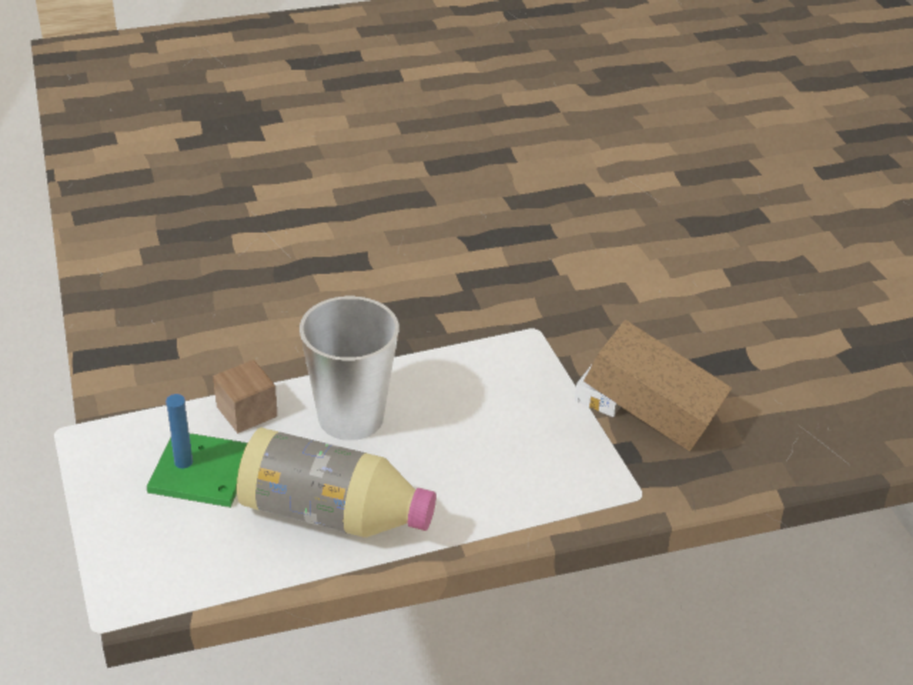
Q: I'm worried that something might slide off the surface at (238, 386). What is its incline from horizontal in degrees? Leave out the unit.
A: 0
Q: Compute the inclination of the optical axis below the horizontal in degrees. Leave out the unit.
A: 41
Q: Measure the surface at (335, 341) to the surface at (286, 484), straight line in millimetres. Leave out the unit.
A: 154
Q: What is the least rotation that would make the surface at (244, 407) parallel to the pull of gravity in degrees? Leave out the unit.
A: 1
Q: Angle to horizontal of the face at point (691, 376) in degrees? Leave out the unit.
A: 16
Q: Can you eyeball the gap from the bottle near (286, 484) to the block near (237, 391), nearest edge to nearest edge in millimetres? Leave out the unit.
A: 46
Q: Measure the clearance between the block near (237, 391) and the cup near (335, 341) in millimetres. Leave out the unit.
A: 29
